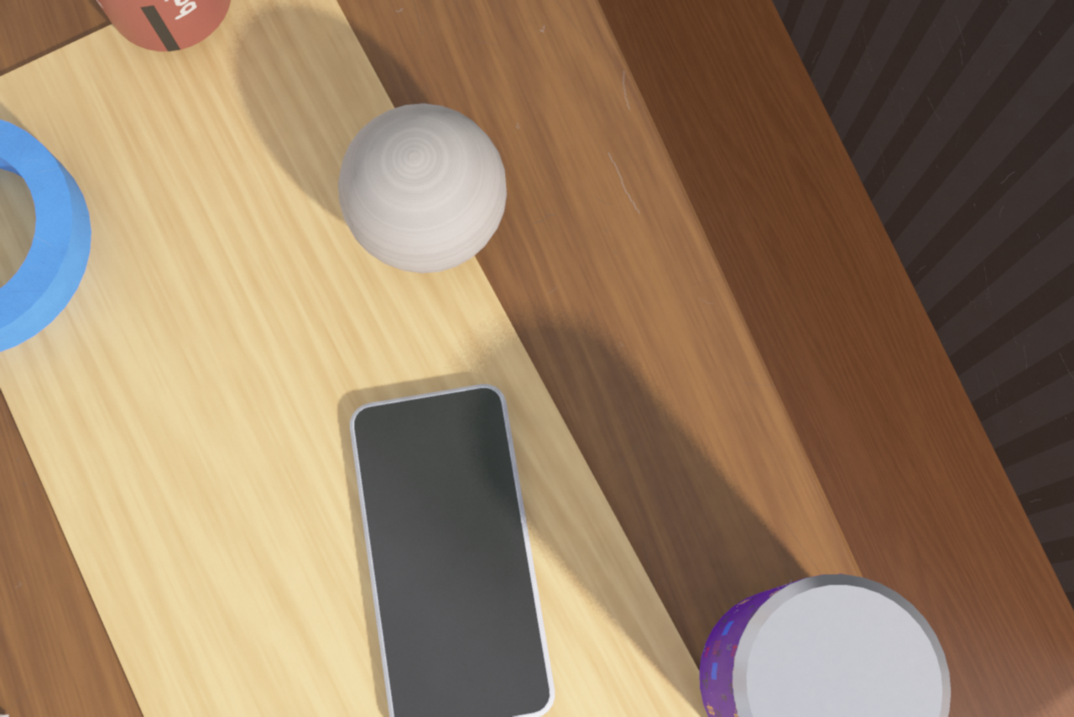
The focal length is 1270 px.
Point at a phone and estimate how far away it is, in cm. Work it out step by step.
Pixel: (450, 557)
Edge pixels: (369, 569), (529, 547)
Size in pixels = sqrt((529 - 369)^2 + (569 - 547)^2) = 162 px
Actual size ≈ 6.9 cm
Distance = focal length * actual size / size in pixels = 1270 * 6.9 / 162 = 54.1 cm
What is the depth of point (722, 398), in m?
0.567
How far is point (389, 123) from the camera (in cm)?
52.5
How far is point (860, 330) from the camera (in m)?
1.303
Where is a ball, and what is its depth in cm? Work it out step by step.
Pixel: (422, 188)
Edge pixels: (362, 128), (481, 247)
Size in pixels = sqrt((481 - 362)^2 + (247 - 128)^2) = 168 px
Actual size ≈ 7.0 cm
Distance = focal length * actual size / size in pixels = 1270 * 7.0 / 168 = 52.9 cm
